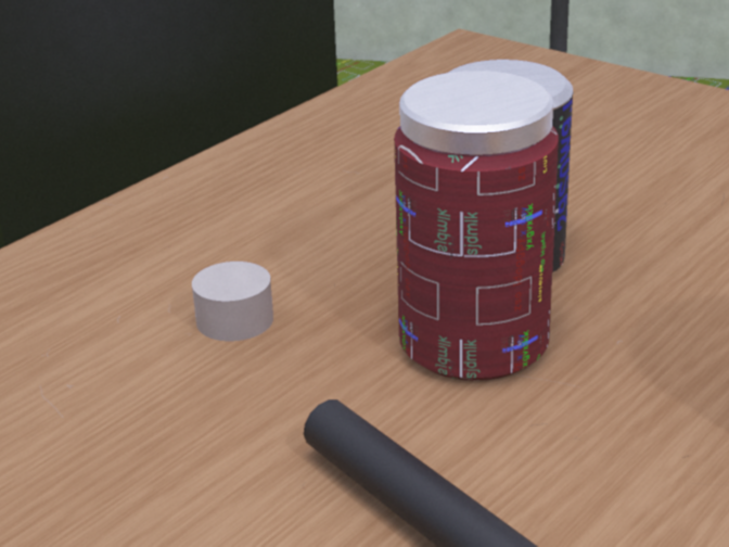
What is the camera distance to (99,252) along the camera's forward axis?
2.557ft

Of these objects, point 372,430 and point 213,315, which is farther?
point 213,315

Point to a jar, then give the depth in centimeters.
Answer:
(475,223), 59.9 centimeters

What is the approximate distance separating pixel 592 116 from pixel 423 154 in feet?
1.200

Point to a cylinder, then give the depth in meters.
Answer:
[232, 301], 0.677 meters

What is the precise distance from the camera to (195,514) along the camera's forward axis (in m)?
0.568

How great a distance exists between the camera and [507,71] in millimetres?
713

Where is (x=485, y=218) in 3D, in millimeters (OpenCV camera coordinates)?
(56, -25, 597)

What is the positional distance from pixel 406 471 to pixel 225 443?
0.342 ft

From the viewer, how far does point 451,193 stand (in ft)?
1.948

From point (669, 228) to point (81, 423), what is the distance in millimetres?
368

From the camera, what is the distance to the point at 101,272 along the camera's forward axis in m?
0.757

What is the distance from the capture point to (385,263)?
2.481 feet

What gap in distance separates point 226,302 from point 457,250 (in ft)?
0.449

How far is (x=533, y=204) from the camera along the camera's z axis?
60.3 cm

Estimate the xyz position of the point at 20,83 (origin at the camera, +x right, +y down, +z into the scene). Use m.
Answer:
(-0.453, -0.250, 1.715)

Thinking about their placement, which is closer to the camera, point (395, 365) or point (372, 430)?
point (372, 430)

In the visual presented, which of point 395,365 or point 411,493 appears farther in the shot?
point 395,365

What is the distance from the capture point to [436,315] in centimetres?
63.0
